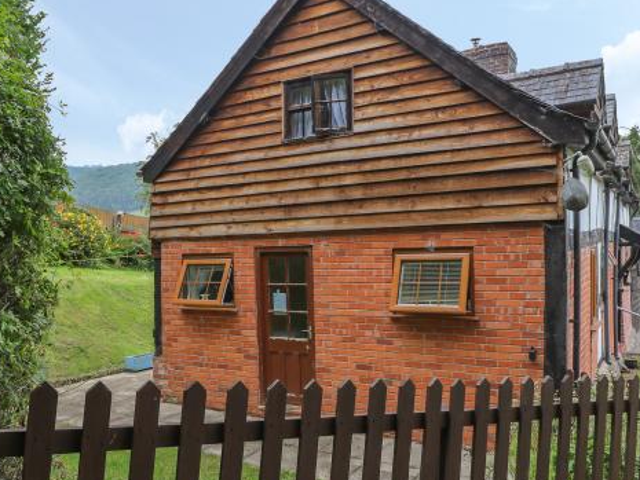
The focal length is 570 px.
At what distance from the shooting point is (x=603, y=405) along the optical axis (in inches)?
141

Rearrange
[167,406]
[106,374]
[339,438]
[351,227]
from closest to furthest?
[339,438] < [351,227] < [167,406] < [106,374]

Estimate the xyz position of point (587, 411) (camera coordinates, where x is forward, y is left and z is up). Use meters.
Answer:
(3.51, -1.71, -1.10)

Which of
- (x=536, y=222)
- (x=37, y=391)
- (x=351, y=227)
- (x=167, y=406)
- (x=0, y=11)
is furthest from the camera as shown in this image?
(x=167, y=406)

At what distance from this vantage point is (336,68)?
7.93 m

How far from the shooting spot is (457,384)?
306 cm

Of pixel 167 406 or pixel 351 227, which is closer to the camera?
pixel 351 227

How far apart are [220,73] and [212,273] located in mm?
3058

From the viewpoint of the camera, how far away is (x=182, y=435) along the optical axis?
238cm

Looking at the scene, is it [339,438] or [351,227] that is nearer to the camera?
[339,438]

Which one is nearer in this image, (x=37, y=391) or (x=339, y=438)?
(x=37, y=391)

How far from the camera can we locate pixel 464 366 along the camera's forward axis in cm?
655

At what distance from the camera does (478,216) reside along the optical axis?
658 centimetres

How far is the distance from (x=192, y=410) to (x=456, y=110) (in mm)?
5459

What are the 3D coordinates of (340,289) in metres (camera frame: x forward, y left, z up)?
(7.61, -0.28, -0.67)

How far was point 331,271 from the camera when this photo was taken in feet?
25.4

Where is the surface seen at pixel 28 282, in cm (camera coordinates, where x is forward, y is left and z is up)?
(332, 165, -25)

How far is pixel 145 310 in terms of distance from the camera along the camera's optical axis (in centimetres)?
1574

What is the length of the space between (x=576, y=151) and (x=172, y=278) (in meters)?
6.39

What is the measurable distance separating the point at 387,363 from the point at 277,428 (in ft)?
15.5

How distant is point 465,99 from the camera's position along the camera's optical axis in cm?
678

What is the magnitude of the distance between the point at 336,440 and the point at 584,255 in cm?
604

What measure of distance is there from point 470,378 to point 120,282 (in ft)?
43.1
